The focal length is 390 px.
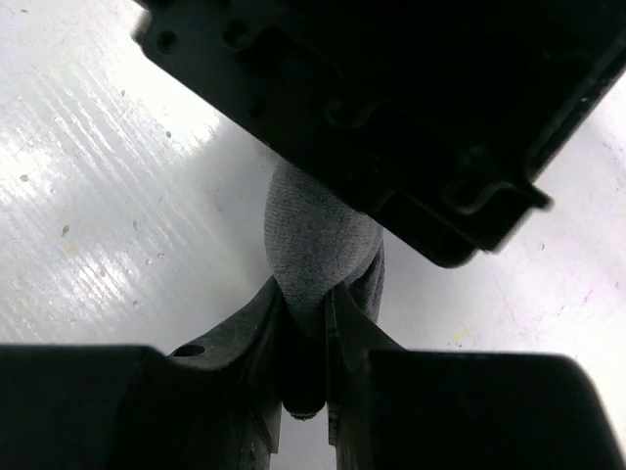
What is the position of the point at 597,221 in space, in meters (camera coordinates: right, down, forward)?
(0.138, -0.006, 0.191)

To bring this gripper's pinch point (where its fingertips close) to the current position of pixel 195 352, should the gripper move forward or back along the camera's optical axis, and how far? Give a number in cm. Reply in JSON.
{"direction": "back", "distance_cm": 7.5}

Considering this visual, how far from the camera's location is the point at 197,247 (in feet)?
0.481

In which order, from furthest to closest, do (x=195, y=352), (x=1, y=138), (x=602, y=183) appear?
(x=602, y=183)
(x=1, y=138)
(x=195, y=352)

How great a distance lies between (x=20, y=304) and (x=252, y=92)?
0.128 meters

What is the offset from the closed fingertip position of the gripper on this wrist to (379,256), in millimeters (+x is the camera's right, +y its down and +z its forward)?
(28, -9, 2)

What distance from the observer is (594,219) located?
190 millimetres

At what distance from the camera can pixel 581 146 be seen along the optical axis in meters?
0.190

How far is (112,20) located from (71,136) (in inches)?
1.83

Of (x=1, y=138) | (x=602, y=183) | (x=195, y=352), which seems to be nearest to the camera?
(x=195, y=352)

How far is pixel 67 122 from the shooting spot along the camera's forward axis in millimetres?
138

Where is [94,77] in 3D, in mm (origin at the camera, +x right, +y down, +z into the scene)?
(-84, -57, 140)

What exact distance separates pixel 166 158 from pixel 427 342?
0.132m

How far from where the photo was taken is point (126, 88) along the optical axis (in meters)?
0.143

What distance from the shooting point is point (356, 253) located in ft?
0.406

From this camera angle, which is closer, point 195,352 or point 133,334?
point 195,352

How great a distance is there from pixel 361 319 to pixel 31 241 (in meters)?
0.120

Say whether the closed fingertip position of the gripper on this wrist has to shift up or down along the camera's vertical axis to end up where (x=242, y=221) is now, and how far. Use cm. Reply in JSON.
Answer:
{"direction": "up", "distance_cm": 2.3}

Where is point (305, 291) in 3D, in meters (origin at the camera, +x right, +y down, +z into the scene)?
(-0.005, 0.018, 0.119)

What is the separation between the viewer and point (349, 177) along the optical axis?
0.202 ft

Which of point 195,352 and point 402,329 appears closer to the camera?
point 195,352

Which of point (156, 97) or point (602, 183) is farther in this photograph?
point (602, 183)

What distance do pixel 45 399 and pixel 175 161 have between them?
126mm

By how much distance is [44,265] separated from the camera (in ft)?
0.442

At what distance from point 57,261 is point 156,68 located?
0.080 meters

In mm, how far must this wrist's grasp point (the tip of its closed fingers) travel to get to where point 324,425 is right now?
60

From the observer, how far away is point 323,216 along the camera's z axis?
11.4cm
